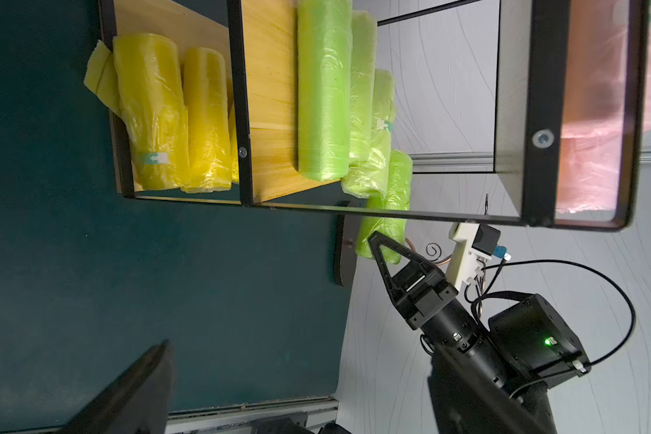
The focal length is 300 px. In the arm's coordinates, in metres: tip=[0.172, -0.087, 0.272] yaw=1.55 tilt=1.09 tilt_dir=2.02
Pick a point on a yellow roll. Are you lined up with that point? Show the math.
Yellow roll: pixel (152, 108)
Spot straight below the gripper: (7, 257)
Error right in the image ≈ 0.080 m
Error up in the image ≈ 0.114 m
Image right, in the arm's axes = (cos(yaw), sin(yaw)) = (cos(1.55), sin(1.55)) = (0.021, 1.000)
Image up, in the arm's axes = (-sin(yaw), cos(yaw)) = (-1.000, 0.021)
Move = error right * image right + error up * image up = 0.080 * (0.021, 1.000) + 0.114 * (-1.000, 0.021) = (-0.112, 0.082) m
New position = tip + move = (0.172, -0.087) + (-0.112, 0.082) = (0.060, -0.005) m
Distance to move = sqrt((-0.112)^2 + 0.082^2) = 0.139 m
Lined up (within 0.02 m)? 0.139 >= 0.02, so no
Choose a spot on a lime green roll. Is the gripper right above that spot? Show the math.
Lime green roll: pixel (365, 27)
Spot straight below the gripper: (7, 257)
Error right in the image ≈ 0.193 m
Error up in the image ≈ 0.186 m
Image right, in the arm's axes = (cos(yaw), sin(yaw)) = (cos(1.55), sin(1.55)) = (0.021, 1.000)
Image up, in the arm's axes = (-sin(yaw), cos(yaw)) = (-1.000, 0.021)
Move = error right * image right + error up * image up = 0.193 * (0.021, 1.000) + 0.186 * (-1.000, 0.021) = (-0.182, 0.197) m
New position = tip + move = (0.172, -0.087) + (-0.182, 0.197) = (-0.010, 0.110) m
Distance to move = sqrt((-0.182)^2 + 0.197^2) = 0.268 m
Lined up (within 0.02 m)? 0.268 >= 0.02, so no
